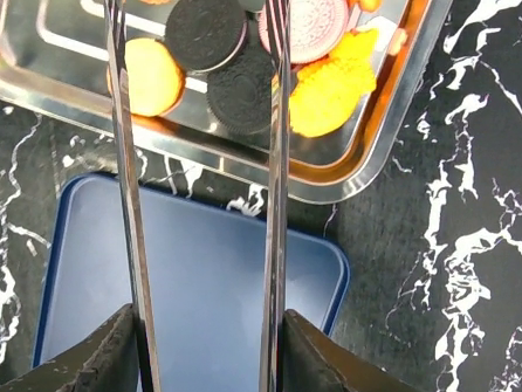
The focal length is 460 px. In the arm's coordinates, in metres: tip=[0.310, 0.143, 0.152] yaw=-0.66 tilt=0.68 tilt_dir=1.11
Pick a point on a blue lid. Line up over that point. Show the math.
Blue lid: pixel (204, 249)
Where the gripper would land: (248, 241)
Gap right in the image ≈ -0.027 m
Gap up in the image ≈ -0.006 m
Image right, in the arm's axes = (cos(yaw), sin(yaw)) = (cos(-0.66), sin(-0.66)) = (0.790, -0.613)
Image up, in the arm's axes = (-sin(yaw), cos(yaw)) = (0.613, 0.790)
Move = gap right × image right + gap up × image up = -0.027 × (0.790, -0.613) + (-0.006) × (0.613, 0.790) = (-0.025, 0.012) m
New position = tip + move = (0.310, 0.143) + (-0.025, 0.012) = (0.285, 0.155) m
Length of the move = √((-0.025)² + 0.012²) = 0.028 m
Lined up before moving (within 0.02 m)? 0.028 ≥ 0.02, so no
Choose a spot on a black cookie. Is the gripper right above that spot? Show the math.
Black cookie: pixel (206, 23)
Where the gripper would land: (248, 241)
Gap right in the image ≈ -0.020 m
Gap up in the image ≈ 0.120 m
Image right, in the arm's axes = (cos(yaw), sin(yaw)) = (cos(-0.66), sin(-0.66)) = (0.790, -0.613)
Image up, in the arm's axes = (-sin(yaw), cos(yaw)) = (0.613, 0.790)
Move = gap right × image right + gap up × image up = -0.020 × (0.790, -0.613) + 0.120 × (0.613, 0.790) = (0.058, 0.107) m
New position = tip + move = (0.310, 0.143) + (0.058, 0.107) = (0.368, 0.250) m
Length of the move = √(0.058² + 0.107²) = 0.122 m
Lined up (within 0.02 m)? 0.122 ≥ 0.02, so no
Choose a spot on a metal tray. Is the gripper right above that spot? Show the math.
Metal tray: pixel (32, 25)
Where the gripper would land: (248, 241)
Gap right in the image ≈ -0.128 m
Gap up in the image ≈ 0.131 m
Image right, in the arm's axes = (cos(yaw), sin(yaw)) = (cos(-0.66), sin(-0.66)) = (0.790, -0.613)
Image up, in the arm's axes = (-sin(yaw), cos(yaw)) = (0.613, 0.790)
Move = gap right × image right + gap up × image up = -0.128 × (0.790, -0.613) + 0.131 × (0.613, 0.790) = (-0.021, 0.182) m
New position = tip + move = (0.310, 0.143) + (-0.021, 0.182) = (0.289, 0.325) m
Length of the move = √((-0.021)² + 0.182²) = 0.183 m
Lined up (within 0.02 m)? 0.183 ≥ 0.02, so no
